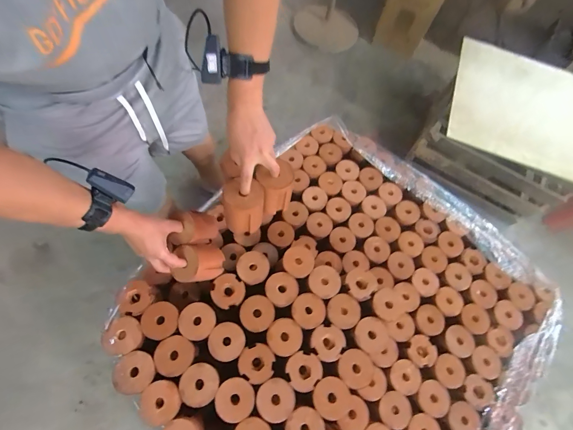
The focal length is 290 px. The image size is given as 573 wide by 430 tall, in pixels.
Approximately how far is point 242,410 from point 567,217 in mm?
1714

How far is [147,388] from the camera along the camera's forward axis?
1.913 feet

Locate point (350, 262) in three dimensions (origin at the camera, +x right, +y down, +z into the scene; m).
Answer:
(0.179, 0.134, 0.831)

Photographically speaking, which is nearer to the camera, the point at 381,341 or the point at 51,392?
the point at 381,341

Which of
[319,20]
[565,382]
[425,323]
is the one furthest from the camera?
[319,20]

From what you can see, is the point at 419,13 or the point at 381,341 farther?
the point at 419,13

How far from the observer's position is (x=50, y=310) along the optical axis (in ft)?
3.290

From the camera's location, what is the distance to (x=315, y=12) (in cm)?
159.3

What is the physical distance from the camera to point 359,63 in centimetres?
159.9

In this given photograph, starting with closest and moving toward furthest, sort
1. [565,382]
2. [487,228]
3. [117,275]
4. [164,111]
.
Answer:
[164,111], [487,228], [117,275], [565,382]

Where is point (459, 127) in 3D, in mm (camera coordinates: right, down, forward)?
(614, -312, 1052)

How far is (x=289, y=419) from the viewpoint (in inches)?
23.05

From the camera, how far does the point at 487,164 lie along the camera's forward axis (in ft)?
4.007

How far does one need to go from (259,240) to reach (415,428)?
583 mm

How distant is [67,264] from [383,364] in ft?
3.852

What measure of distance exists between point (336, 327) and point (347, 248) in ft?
0.803

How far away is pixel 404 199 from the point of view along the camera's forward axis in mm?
935

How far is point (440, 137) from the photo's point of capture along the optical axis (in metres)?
1.202

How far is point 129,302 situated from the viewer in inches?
25.16

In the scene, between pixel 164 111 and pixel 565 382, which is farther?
pixel 565 382

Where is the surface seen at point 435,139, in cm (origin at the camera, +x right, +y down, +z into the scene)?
(61.5, -30.9, 121.8)

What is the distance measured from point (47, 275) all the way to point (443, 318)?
1315 millimetres

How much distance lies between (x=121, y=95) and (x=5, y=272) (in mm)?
849
